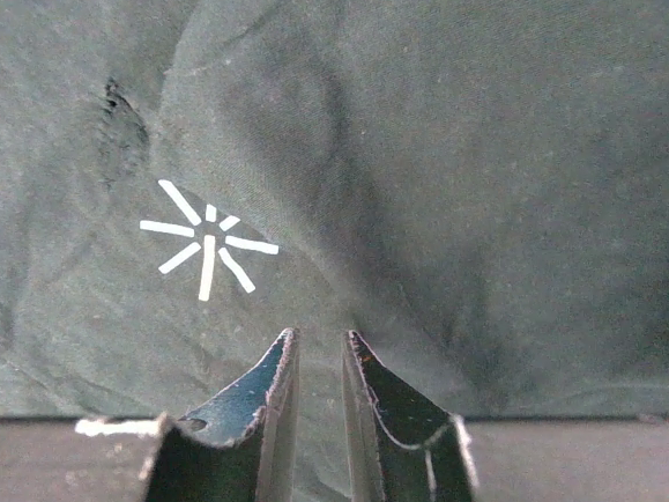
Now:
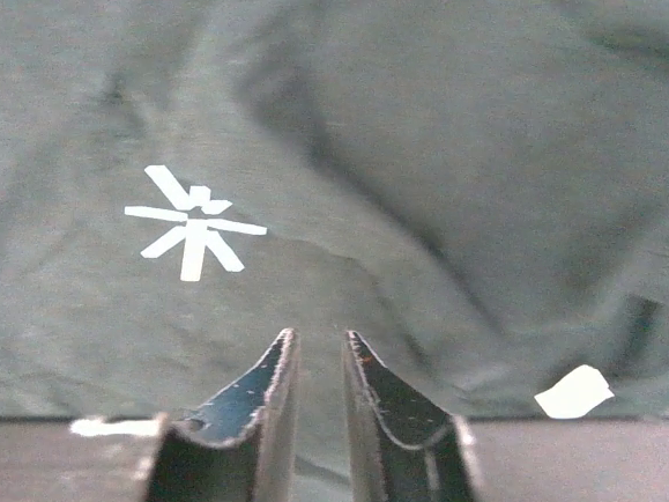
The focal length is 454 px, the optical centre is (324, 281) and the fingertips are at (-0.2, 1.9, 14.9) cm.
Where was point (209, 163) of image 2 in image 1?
[211, 175]
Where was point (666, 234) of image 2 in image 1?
out of view
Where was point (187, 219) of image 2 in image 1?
[198, 235]
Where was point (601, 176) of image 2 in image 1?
out of view
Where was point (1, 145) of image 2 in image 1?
[14, 157]
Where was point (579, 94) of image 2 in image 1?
out of view
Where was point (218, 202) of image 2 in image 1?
[227, 219]
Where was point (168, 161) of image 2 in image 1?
[175, 174]
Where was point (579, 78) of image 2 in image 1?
out of view
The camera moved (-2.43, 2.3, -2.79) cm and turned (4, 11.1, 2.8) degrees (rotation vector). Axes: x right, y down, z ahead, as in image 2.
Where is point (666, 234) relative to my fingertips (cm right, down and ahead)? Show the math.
In image 1: out of view, so can't triangulate
Estimated depth ~ 19.3 cm
Right of the camera ~ 14.7 cm
Down from the camera ~ -2.0 cm
From the fingertips = (right, down, depth) - fingertips = (14.7, -2.0, 19.3) - (-0.2, 1.9, 14.9) = (14.9, -3.9, 4.4) cm
Is that point where the fingertips would close? no
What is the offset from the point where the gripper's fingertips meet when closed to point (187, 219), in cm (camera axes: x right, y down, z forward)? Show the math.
In image 1: (198, 235)
Lens distortion: small
With the camera's turn undone = (198, 235) rotated by (-4, -11.1, -2.8) degrees = (96, 274)
Parallax in x = 96 - 187 = -91 px
Pixels from centre = 96 - 324 = -228 px
Depth = (focal length * move right - pixels from centre * move ahead) / parallax = (454 * (-2.43) - (-228) * (-2.79)) / (-91) = (-1103.22 - 636.12) / (-91) = -1739.34 / (-91) = 19.1 cm
Right of the camera = (x - centre x) * depth / focal length = (187 - 324) * 19.1 / 454 = -5.8 cm
Down from the camera = (y - centre y) * depth / focal length = (219 - 281) * 19.1 / 454 = -2.6 cm
From the fingertips = (right, down, depth) - fingertips = (-5.8, -2.6, 19.1) - (-0.2, 1.9, 14.9) = (-5.6, -4.5, 4.2) cm
Is that point where the fingertips would close? no
